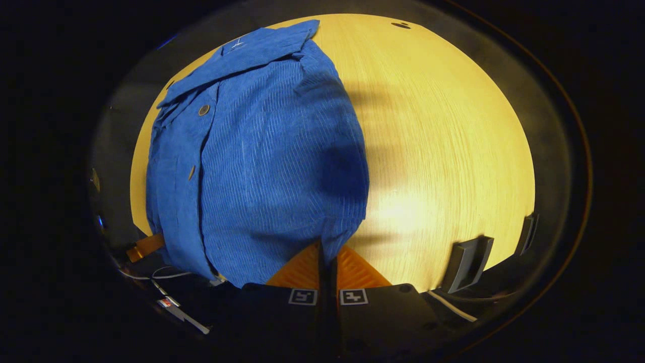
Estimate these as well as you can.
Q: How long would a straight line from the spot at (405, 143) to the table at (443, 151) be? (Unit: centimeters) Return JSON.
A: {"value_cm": 4.5}
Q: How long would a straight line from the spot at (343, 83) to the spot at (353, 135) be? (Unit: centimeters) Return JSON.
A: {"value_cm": 8.6}
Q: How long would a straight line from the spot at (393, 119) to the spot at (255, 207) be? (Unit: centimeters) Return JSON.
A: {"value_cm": 16.6}
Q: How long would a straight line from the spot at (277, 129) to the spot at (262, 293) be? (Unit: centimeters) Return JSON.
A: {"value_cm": 15.1}
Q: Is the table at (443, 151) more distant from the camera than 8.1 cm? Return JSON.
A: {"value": true}
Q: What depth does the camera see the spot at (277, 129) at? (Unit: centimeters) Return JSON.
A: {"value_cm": 14.4}
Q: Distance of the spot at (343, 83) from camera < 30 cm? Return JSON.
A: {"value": true}
